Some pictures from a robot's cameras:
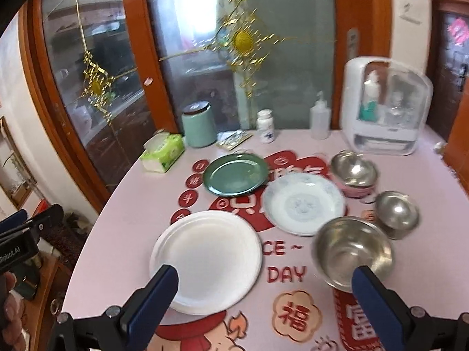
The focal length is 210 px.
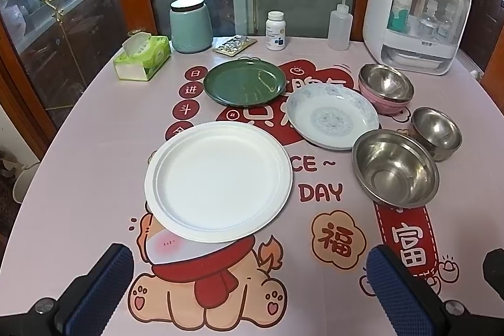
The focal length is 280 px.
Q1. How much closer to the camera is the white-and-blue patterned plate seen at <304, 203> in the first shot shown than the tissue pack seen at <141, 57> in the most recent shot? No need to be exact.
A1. 0.13 meters

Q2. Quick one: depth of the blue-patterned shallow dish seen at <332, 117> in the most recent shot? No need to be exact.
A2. Around 0.51 meters

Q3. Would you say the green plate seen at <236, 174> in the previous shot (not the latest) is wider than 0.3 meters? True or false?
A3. False

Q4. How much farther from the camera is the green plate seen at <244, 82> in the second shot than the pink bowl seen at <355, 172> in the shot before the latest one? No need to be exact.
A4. 0.12 meters

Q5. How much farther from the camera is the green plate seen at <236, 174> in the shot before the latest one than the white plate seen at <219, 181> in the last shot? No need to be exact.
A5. 0.11 meters

